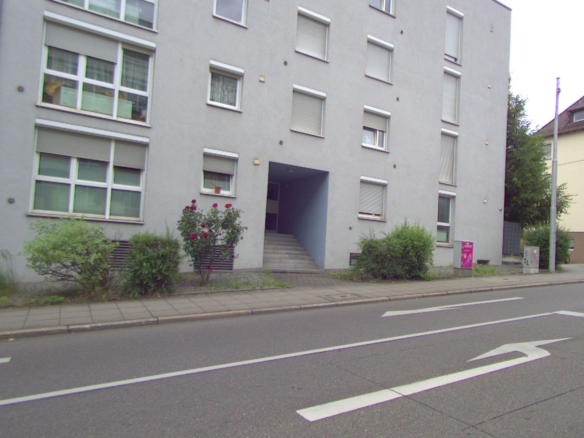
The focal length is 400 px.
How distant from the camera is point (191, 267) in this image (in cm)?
1249

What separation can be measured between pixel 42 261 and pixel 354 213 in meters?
10.4

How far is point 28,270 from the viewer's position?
10478 mm

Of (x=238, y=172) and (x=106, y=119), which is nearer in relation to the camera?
(x=106, y=119)

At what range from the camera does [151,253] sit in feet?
31.0

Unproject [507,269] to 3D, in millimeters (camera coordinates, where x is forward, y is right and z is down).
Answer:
(16133, 8856, 1978)

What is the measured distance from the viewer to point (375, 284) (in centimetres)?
1148

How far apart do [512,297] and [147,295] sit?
8911mm

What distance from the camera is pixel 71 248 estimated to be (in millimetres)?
8772

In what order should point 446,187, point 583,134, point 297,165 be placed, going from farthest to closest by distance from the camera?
point 583,134
point 446,187
point 297,165

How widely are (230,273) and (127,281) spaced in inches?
142

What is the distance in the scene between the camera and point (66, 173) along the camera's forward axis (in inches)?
434

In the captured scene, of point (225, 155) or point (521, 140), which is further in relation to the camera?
point (521, 140)

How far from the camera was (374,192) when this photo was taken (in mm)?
16293

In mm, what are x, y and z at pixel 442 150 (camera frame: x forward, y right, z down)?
(18252, 6911, -3012)

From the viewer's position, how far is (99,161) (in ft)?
38.1

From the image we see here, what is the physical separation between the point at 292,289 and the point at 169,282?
311 centimetres

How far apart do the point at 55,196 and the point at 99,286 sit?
342 centimetres

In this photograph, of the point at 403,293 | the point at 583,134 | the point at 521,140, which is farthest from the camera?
the point at 583,134

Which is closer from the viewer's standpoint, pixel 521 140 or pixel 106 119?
pixel 106 119

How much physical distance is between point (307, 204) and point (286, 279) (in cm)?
489

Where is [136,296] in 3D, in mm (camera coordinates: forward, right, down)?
(9075, -3492, 1661)

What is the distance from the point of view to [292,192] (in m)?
17.2
